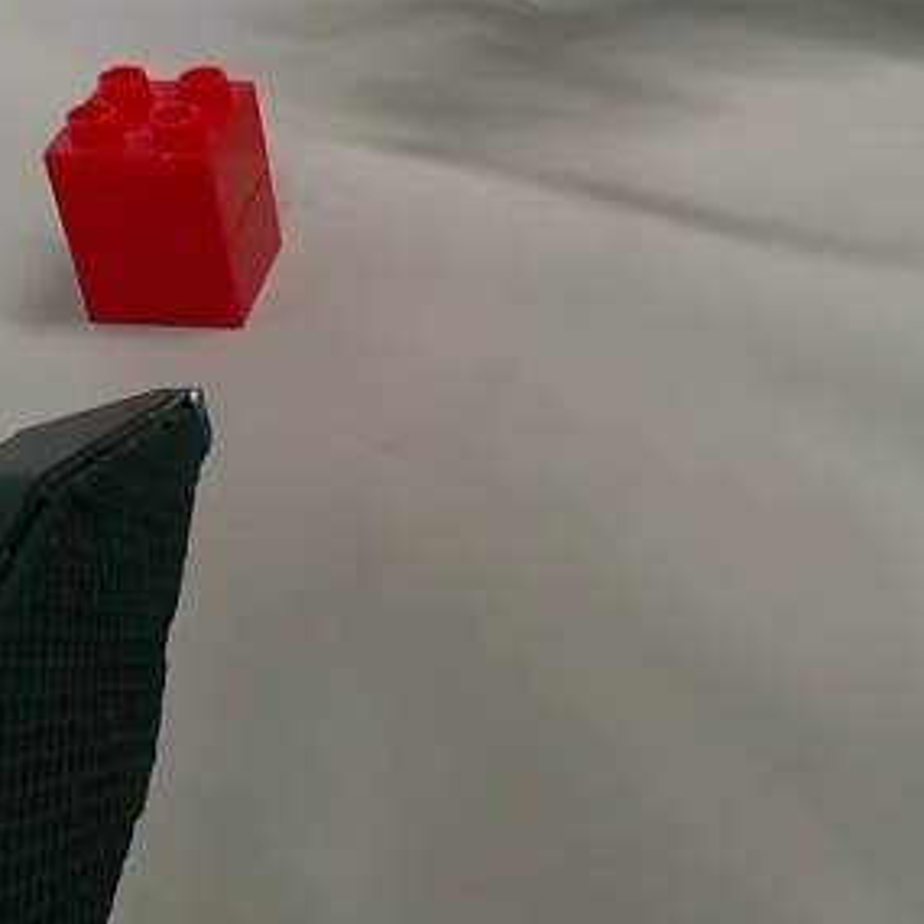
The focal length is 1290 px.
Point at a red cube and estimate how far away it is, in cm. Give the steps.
Pixel: (166, 199)
Endpoints: (163, 79), (163, 325)
Size in pixels = 325 - 79 = 246 px
Physical size ≈ 4.6 cm
Depth = focal length × physical size / size in pixels = 1290 × 4.6 / 246 = 24.1 cm
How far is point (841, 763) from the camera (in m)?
0.16
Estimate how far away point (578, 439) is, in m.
0.21
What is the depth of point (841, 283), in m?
0.25
